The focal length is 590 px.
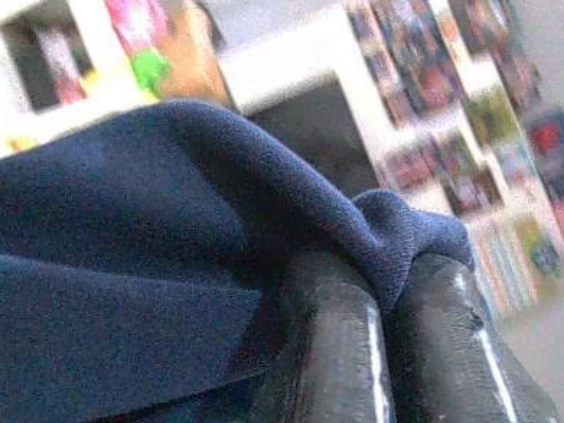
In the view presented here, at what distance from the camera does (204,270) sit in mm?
103

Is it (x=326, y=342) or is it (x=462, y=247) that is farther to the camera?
(x=462, y=247)

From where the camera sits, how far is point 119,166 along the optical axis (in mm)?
105

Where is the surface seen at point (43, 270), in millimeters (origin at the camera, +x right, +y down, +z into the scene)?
(-39, 10, 98)

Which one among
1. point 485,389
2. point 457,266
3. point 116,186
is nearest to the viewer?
point 485,389

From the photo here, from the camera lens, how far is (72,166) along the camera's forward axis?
10.6 centimetres

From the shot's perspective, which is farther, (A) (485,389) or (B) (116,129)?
(B) (116,129)

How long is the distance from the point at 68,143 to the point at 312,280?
58 millimetres

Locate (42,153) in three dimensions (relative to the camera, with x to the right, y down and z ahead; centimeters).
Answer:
(-4.4, -1.0, 11.1)

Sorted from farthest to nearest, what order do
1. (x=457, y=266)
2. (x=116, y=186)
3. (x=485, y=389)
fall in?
1. (x=116, y=186)
2. (x=457, y=266)
3. (x=485, y=389)

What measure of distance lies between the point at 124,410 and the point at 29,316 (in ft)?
0.07

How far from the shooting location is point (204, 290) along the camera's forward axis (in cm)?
10.0

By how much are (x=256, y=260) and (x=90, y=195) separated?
31mm

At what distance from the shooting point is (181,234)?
103 mm

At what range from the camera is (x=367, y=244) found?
0.273ft

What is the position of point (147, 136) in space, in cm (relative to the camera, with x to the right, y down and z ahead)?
(-2.4, -1.3, 10.6)

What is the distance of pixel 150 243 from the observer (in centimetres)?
10.4

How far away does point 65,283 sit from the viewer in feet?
0.32

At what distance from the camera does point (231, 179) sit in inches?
3.95

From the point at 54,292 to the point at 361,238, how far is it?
0.05m

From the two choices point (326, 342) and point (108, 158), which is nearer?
point (326, 342)

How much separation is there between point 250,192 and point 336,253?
20mm

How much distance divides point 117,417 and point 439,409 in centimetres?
6.6
